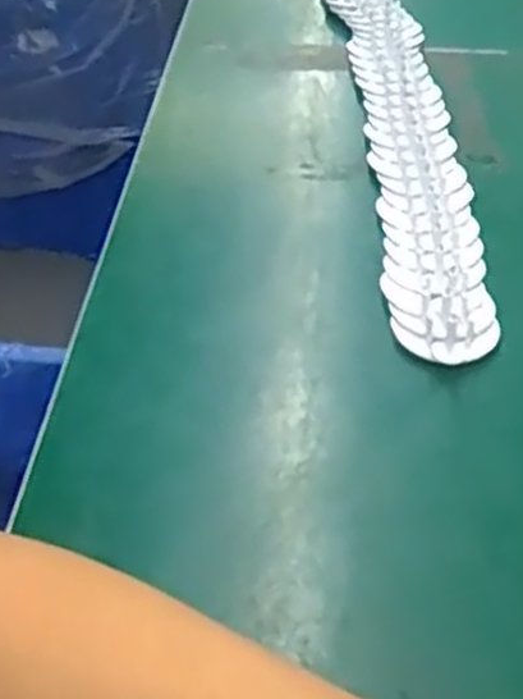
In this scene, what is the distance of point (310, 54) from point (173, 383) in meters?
0.423

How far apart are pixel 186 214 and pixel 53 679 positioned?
391mm

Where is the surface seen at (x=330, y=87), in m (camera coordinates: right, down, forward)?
(0.063, -0.234, 0.807)

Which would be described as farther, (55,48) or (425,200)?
(55,48)

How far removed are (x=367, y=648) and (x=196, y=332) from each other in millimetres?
224

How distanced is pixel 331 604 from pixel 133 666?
0.125 m

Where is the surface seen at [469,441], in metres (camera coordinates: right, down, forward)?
(0.119, 0.050, 0.549)

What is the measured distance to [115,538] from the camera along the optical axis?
490 mm

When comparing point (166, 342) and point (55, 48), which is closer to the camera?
point (166, 342)

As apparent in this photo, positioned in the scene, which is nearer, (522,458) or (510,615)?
(510,615)

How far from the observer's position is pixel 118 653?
37.9 centimetres

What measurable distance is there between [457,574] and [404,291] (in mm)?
188

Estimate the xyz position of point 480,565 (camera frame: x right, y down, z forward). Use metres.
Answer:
(0.109, 0.106, 0.494)

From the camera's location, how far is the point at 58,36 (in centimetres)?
137.9

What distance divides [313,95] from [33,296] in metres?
1.015

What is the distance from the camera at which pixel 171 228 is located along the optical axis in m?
0.681

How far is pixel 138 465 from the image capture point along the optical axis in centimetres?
52.1

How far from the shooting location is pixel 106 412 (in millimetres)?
550

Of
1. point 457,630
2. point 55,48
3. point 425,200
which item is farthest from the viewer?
point 55,48

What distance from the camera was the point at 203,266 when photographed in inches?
25.31

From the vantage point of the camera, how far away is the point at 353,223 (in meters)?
0.670

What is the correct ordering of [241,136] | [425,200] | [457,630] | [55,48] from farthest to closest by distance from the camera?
[55,48] → [241,136] → [425,200] → [457,630]

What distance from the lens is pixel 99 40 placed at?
1.374 meters
